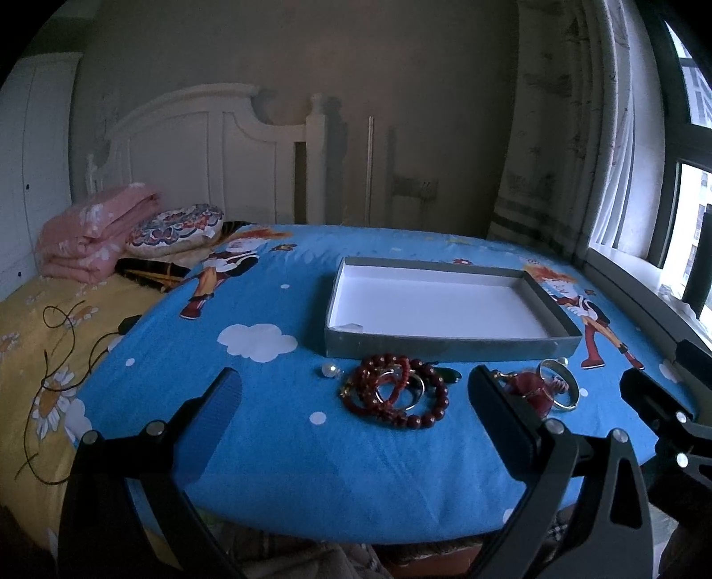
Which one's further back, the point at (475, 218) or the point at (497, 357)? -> The point at (475, 218) is the more distant one.
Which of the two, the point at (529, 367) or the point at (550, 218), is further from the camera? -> The point at (550, 218).
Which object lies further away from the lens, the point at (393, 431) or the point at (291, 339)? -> Probably the point at (291, 339).
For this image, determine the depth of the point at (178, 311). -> Somewhere near 305 mm.
